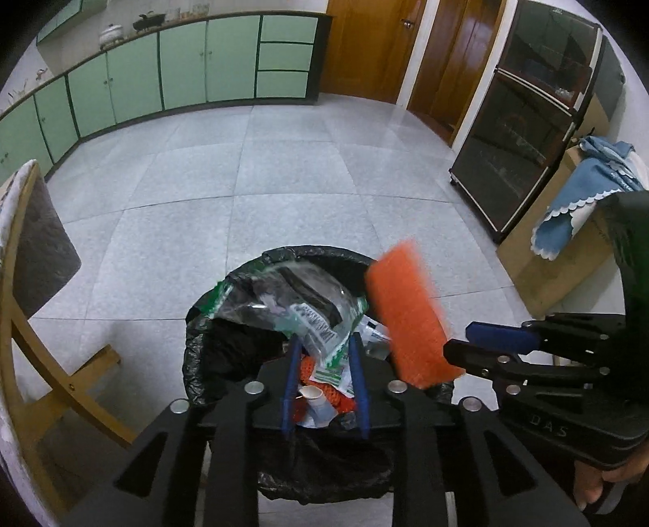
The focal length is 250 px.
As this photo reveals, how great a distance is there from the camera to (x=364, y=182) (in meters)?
1.003

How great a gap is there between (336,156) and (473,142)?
0.688 meters

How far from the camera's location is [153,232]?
69.2cm

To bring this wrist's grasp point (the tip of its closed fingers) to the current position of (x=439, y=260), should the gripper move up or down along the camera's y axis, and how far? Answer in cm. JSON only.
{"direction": "up", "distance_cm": 8.8}

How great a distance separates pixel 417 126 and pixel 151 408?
92.44 inches

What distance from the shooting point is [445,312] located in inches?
27.02

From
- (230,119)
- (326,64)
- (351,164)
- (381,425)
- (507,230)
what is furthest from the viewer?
(326,64)

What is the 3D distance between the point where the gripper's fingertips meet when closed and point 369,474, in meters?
0.202

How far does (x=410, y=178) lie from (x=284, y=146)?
0.641 m

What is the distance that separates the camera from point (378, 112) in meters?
1.723

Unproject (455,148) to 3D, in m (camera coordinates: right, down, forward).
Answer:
(0.975, -0.960, 1.505)

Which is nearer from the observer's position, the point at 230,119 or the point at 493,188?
the point at 493,188

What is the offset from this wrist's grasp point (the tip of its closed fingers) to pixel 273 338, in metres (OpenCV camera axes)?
(-0.092, 0.077, 0.296)

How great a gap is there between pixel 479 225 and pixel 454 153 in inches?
34.40

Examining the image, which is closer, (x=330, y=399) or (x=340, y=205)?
(x=330, y=399)

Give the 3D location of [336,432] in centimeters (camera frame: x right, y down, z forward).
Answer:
(1.8, 25.3, 34.5)

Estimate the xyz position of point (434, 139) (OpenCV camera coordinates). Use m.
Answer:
(0.840, -1.053, 1.582)

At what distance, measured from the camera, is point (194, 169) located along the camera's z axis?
35.96 inches

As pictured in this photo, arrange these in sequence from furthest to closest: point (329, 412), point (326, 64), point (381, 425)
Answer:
point (326, 64), point (329, 412), point (381, 425)

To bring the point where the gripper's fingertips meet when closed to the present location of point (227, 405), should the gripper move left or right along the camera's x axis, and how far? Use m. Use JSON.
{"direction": "left", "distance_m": 0.033}

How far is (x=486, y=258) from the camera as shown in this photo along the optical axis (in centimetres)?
86.8

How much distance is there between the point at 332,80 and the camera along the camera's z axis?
5.775 feet

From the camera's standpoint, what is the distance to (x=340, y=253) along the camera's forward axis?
35.8cm

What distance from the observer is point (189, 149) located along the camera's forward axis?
1.017m

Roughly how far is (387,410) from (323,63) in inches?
75.86

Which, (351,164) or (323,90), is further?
(323,90)

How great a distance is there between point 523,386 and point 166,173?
124.5 centimetres
